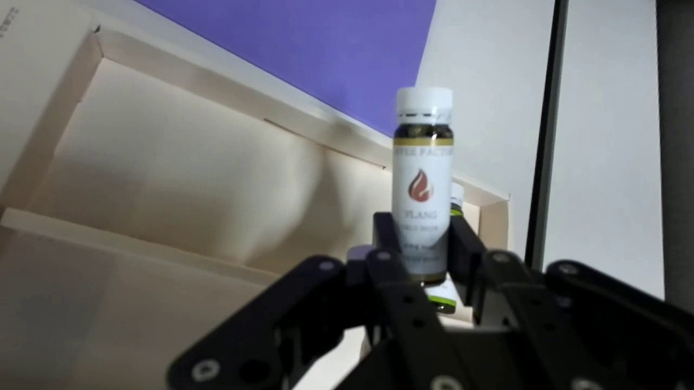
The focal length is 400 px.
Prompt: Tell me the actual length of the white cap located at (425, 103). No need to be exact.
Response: 0.02 metres

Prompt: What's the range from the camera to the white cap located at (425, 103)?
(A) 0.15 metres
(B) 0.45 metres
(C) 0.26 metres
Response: A

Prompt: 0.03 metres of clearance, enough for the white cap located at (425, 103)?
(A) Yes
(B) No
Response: A

